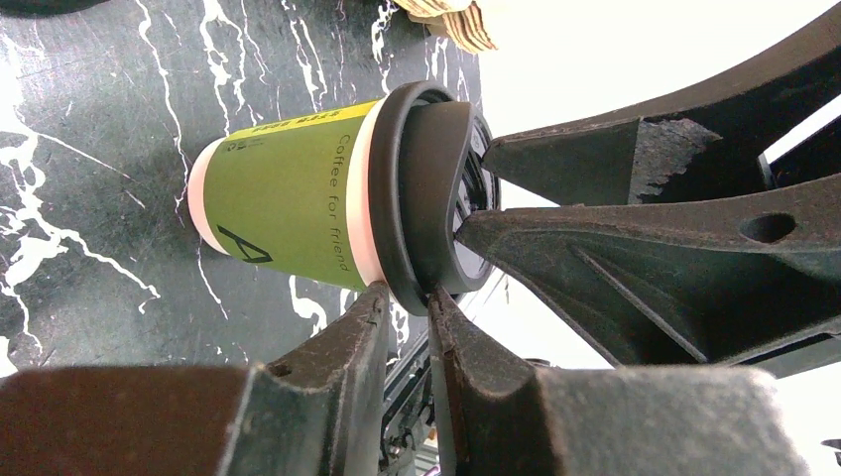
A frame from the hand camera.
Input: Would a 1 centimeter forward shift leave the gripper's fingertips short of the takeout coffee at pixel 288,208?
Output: yes
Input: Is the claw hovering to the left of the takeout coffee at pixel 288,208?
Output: no
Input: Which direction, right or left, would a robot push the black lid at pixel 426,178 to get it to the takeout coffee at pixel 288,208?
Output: left
